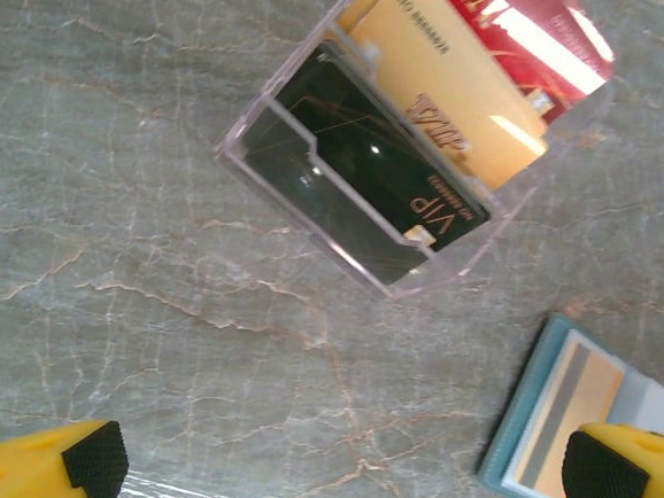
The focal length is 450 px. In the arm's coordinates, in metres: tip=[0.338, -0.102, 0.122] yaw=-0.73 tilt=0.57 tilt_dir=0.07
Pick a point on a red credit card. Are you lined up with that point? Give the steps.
Red credit card: at (547, 45)
Going straight down, the gripper lands at: (242, 345)
Error right in the picture ≈ 0.106 m
Error up in the picture ≈ 0.117 m
Picture right, in the arm's axes = (cos(yaw), sin(yaw)) = (cos(-0.73), sin(-0.73)) = (0.745, -0.667)
Picture up, in the arm's axes = (-sin(yaw), cos(yaw)) = (0.667, 0.745)
Move = error right × picture right + error up × picture up = 0.106 × (0.745, -0.667) + 0.117 × (0.667, 0.745) = (0.157, 0.016) m
Goal = tip + move = (0.338, -0.102) + (0.157, 0.016) = (0.495, -0.086) m
Distance to move = √(0.157² + 0.016²) = 0.158 m
Lined up (within 0.02 m)? 0.158 ≥ 0.02, so no
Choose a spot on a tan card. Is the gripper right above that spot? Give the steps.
Tan card: at (438, 71)
Going straight down, the gripper lands at: (242, 345)
Error right in the picture ≈ 0.066 m
Error up in the picture ≈ 0.106 m
Picture right, in the arm's axes = (cos(yaw), sin(yaw)) = (cos(-0.73), sin(-0.73)) = (0.745, -0.667)
Picture up, in the arm's axes = (-sin(yaw), cos(yaw)) = (0.667, 0.745)
Move = error right × picture right + error up × picture up = 0.066 × (0.745, -0.667) + 0.106 × (0.667, 0.745) = (0.120, 0.035) m
Goal = tip + move = (0.338, -0.102) + (0.120, 0.035) = (0.458, -0.067) m
Distance to move = √(0.120² + 0.035²) = 0.125 m
Lined up (within 0.02 m)? 0.125 ≥ 0.02, so no
